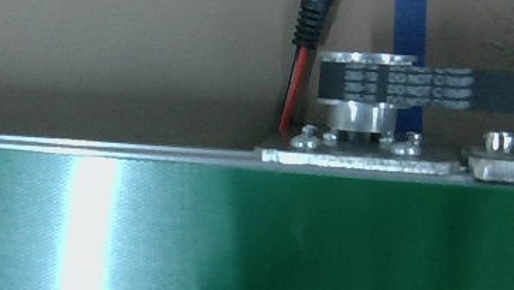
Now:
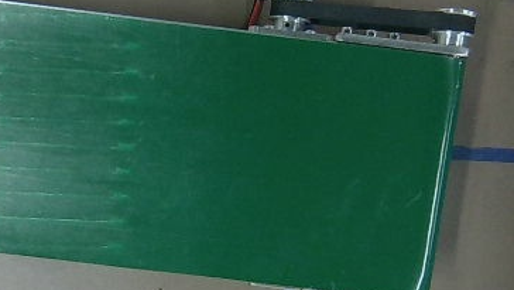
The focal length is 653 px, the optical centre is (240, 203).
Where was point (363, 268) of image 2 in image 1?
out of view
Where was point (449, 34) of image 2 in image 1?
out of view
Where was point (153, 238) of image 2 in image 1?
out of view
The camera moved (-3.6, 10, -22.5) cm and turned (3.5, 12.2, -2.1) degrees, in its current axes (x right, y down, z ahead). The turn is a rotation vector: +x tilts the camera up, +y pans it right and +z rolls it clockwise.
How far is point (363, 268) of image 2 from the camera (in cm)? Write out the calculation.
Same point in image 1: out of view, so can't triangulate
Depth by eye ≈ 40.6 cm
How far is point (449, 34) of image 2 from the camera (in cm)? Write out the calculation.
Same point in image 1: out of view, so can't triangulate
Depth by eye ≈ 38.8 cm
